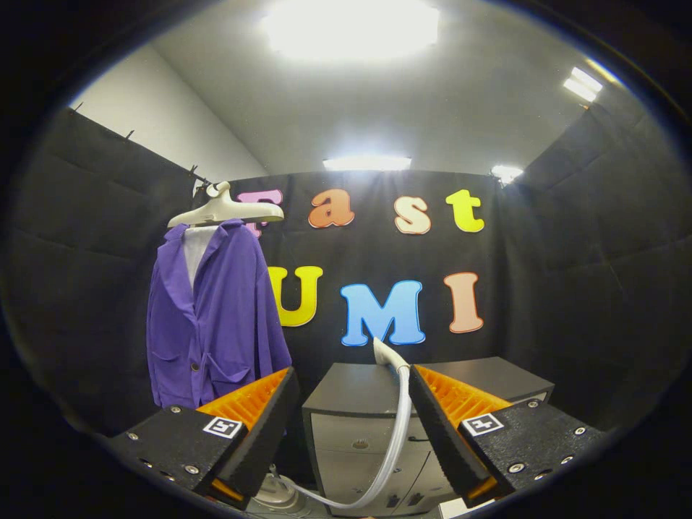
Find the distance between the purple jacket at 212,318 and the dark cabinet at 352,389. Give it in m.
It comes to 0.340 metres.

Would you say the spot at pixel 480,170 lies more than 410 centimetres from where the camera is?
No.

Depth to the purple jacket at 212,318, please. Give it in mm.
Its depth is about 422 millimetres.

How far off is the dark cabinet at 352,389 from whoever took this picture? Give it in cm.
The dark cabinet at 352,389 sits about 42.7 centimetres away.

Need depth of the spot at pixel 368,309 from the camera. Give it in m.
Approximately 0.969 metres.

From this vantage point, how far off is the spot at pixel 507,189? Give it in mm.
That's 927 millimetres.

